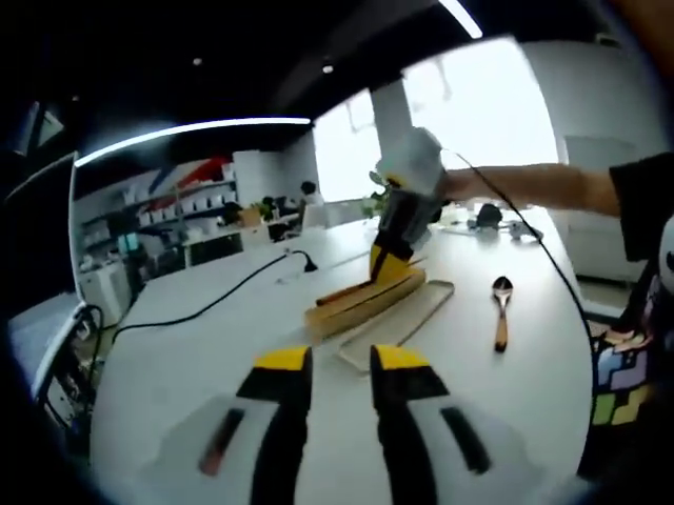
The z-distance from the camera to pixel (403,147) is 0.22 m.
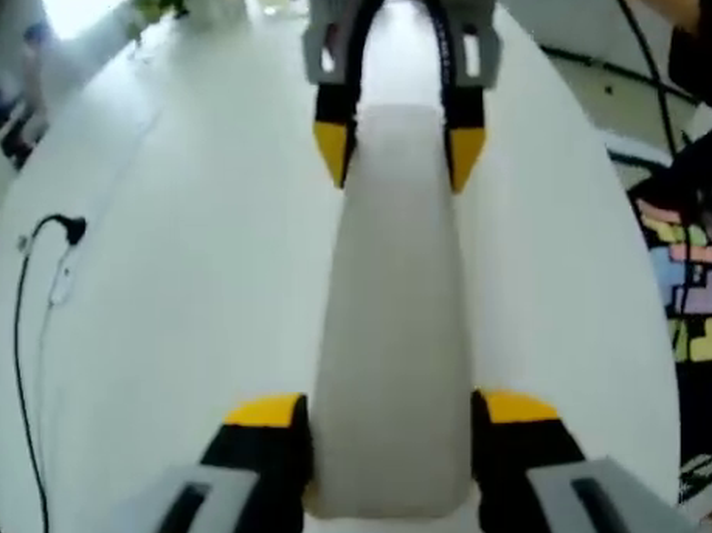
The z-distance from the camera to pixel (543,293) is 0.19 m.
